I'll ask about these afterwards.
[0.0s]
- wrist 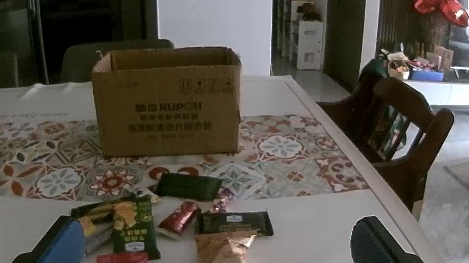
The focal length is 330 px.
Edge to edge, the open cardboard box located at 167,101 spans 9.0 in.
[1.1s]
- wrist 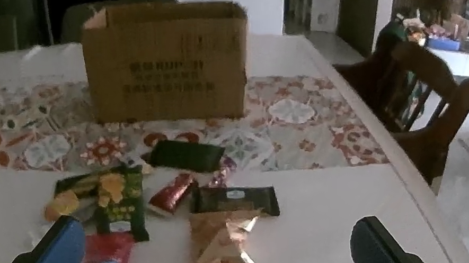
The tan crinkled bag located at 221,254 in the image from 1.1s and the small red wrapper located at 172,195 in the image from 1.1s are 3.9 in apart.
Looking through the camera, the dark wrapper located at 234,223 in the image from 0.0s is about 14.6 in away.
